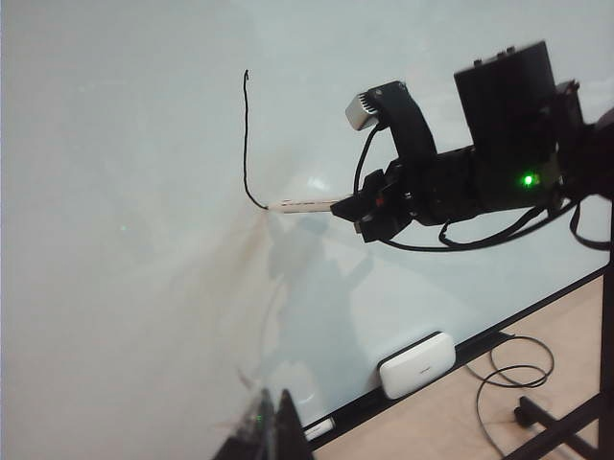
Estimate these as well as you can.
What depth does the camera see the green light at (527,178) at?
about 29.5 centimeters
Camera-to-whiteboard at (126,241) range?
about 46.9 centimeters
Tell me how far into the scene the point at (196,143) sits, measured from the camera.
about 46.9 centimeters
Please tell me the depth of the point at (262,103) as seen from the camera.
about 48.5 centimeters
